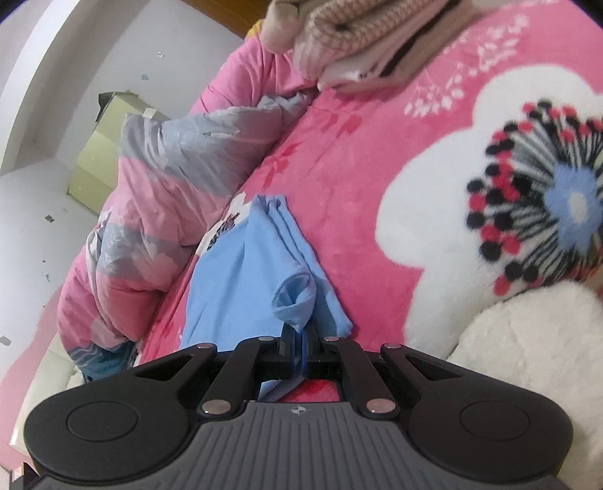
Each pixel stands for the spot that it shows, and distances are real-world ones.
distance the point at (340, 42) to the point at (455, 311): 287 mm
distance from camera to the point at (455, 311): 111 mm
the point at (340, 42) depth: 236 mm
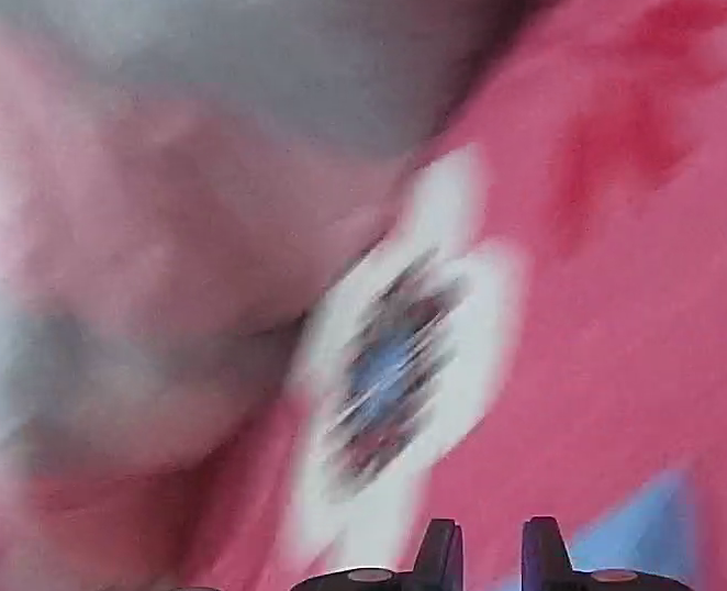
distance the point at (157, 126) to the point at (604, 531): 387 mm
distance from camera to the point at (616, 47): 327 mm
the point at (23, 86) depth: 509 mm
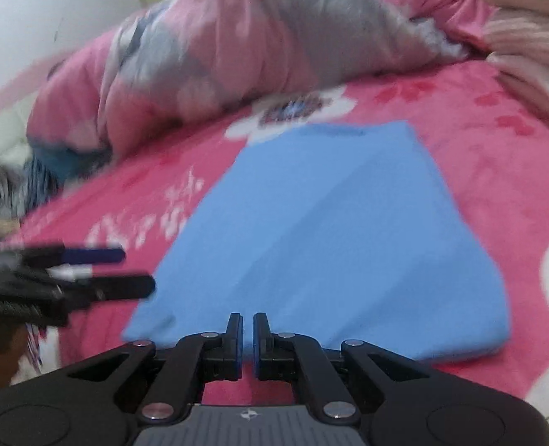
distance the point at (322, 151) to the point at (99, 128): 590 mm
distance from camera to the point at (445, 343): 129 mm
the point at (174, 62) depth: 533 mm
